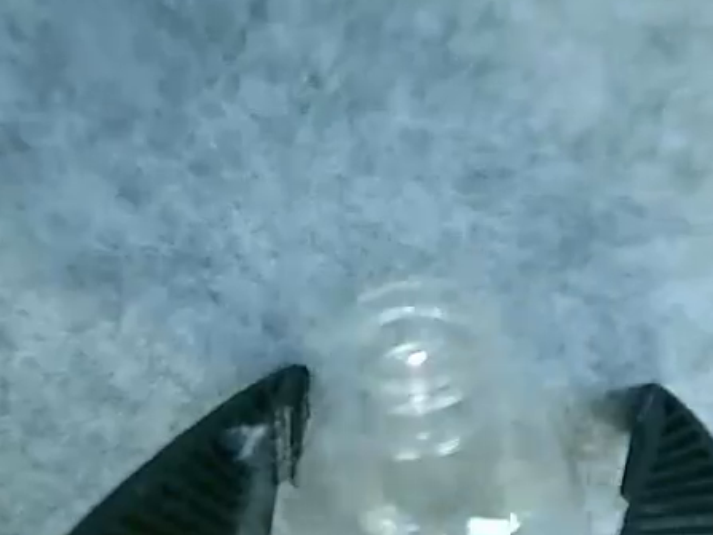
Q: What's the z-distance of the point at (562,334) from the camera? Report lengths in m.
A: 0.110
Q: I want to know how far the point at (358,168) is from the camera. Report lengths in m.
A: 0.099
Q: How far from the camera would you say the point at (458,313) is? Report lengths in m.
A: 0.110
Q: What's the depth of the point at (584,291) in this frame? Report lengths in m.
A: 0.106
Q: What distance is there between the point at (562,334) and the point at (584,291)? Report lengths in m.
A: 0.008
Q: Which object has the greater depth, the point at (677,318) or the point at (26,401)?
A: point at (26,401)
